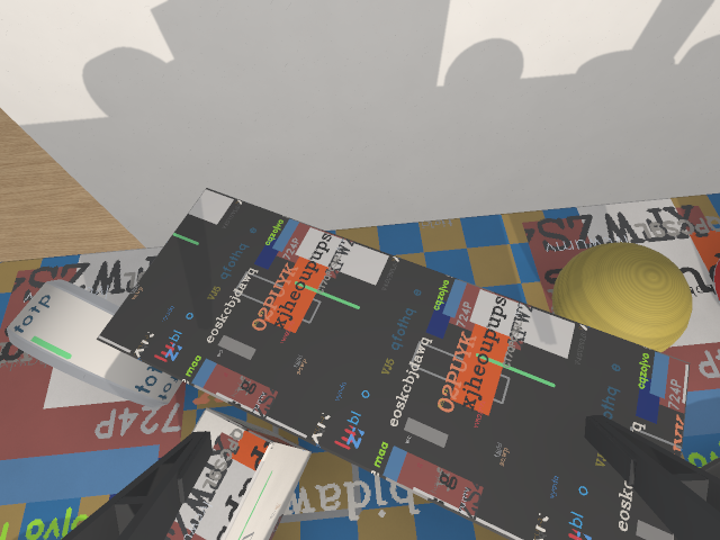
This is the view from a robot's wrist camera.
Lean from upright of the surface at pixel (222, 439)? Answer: 90°.
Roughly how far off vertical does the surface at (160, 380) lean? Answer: 11°.
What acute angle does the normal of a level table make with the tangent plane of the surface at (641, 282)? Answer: 79°.
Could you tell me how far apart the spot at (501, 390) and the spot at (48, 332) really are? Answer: 19.0 centimeters.
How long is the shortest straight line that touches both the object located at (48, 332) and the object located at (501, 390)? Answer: 0.6 centimeters.
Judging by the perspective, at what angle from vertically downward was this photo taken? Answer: 26°.
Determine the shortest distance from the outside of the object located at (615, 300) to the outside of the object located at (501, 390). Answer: 3.2 centimeters.
